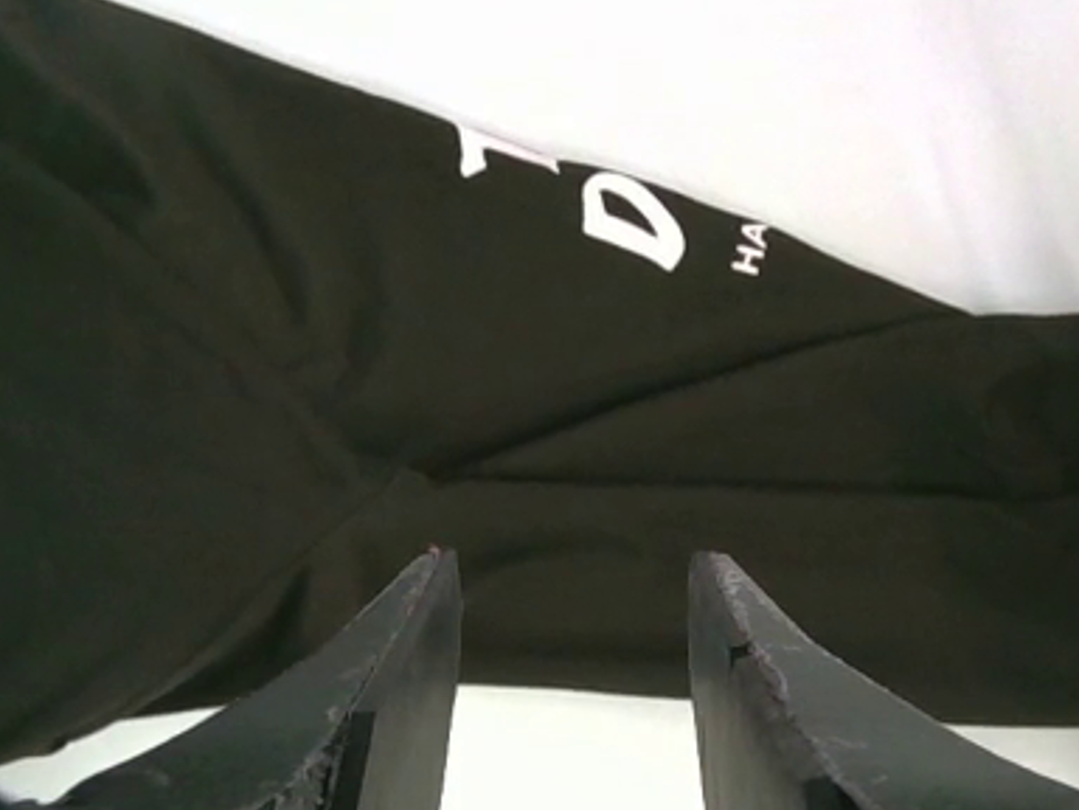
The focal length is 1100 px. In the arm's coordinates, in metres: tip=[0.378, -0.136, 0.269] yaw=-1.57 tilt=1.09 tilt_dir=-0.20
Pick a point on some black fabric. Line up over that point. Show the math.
Black fabric: at (195, 341)
Where the gripper would land: (324, 621)
Offset right in the image ≈ -0.048 m
Offset up in the image ≈ 0.091 m
Image right, in the arm's axes = (cos(yaw), sin(yaw)) = (cos(-1.57), sin(-1.57)) = (0.001, -1.000)
Image up, in the arm's axes = (-sin(yaw), cos(yaw)) = (1.000, 0.001)
Move = offset right * image right + offset up * image up = -0.048 * (0.001, -1.000) + 0.091 * (1.000, 0.001) = (0.091, 0.048) m
Goal = tip + move = (0.378, -0.136) + (0.091, 0.048) = (0.469, -0.088) m
Distance to move = sqrt(0.091^2 + 0.048^2) = 0.103 m
Lined up before moving (within 0.02 m)? 0.103 >= 0.02, so no
